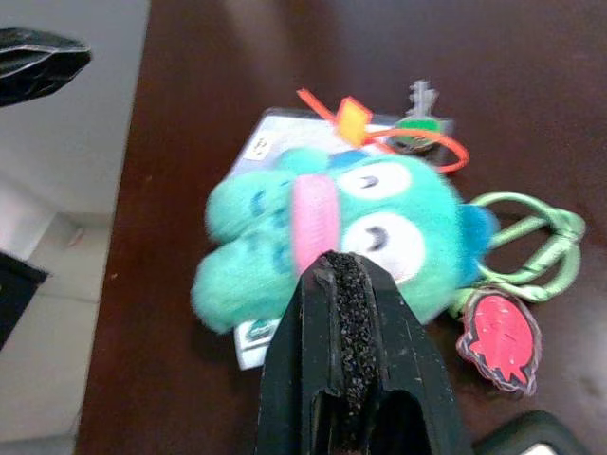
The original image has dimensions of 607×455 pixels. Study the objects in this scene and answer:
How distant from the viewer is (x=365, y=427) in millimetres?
66

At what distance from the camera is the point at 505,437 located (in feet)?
0.390

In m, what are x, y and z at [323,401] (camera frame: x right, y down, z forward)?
(0.004, 0.030, 0.064)

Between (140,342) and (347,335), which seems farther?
(140,342)

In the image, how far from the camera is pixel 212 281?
133 millimetres

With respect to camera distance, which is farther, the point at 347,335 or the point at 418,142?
the point at 418,142

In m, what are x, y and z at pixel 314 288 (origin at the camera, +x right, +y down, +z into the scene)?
(0.003, 0.014, 0.084)

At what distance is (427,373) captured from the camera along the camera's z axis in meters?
0.067

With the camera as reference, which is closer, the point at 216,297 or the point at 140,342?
the point at 216,297

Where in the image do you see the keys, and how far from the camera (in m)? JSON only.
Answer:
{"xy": [422, 118], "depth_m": 0.179}

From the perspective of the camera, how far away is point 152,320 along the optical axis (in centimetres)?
17.9

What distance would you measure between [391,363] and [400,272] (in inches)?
2.07

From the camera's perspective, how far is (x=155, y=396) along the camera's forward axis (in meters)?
0.161

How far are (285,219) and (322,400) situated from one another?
2.99 inches

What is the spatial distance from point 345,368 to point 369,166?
85mm

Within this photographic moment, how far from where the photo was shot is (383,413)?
0.065 metres

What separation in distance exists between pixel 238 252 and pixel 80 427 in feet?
0.361

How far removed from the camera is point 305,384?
65 mm
